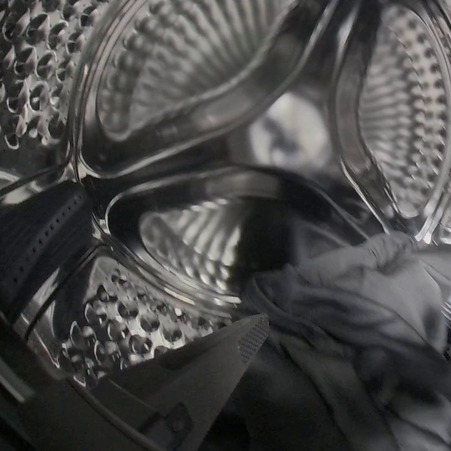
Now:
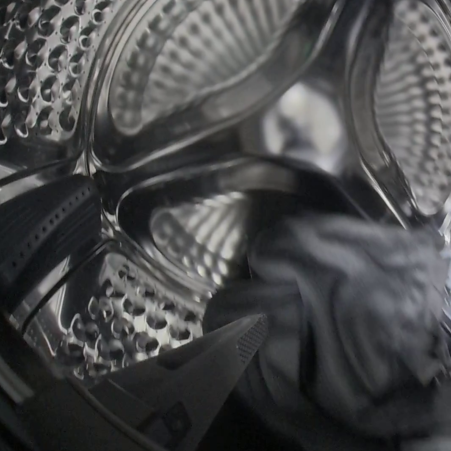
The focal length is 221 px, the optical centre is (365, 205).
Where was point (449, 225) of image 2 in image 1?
[429, 228]
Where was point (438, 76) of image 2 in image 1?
[423, 81]
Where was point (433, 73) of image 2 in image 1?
[418, 79]
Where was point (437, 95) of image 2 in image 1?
[421, 100]
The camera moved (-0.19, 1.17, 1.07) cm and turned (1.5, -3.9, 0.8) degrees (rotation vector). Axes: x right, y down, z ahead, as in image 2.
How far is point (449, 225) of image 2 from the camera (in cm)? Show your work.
Match in image 1: (429, 228)
Lens distortion: small
With the camera's turn undone = (429, 228) rotated by (-1.5, 3.9, -0.8) degrees = (446, 233)
Disparity in y = 233 − 225 = 8 px, too small to triangulate
Estimated depth ≈ 31.7 cm
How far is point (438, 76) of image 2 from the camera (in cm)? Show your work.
Match in image 1: (423, 81)
Lens distortion: too large to triangulate
Estimated depth ≈ 29.6 cm
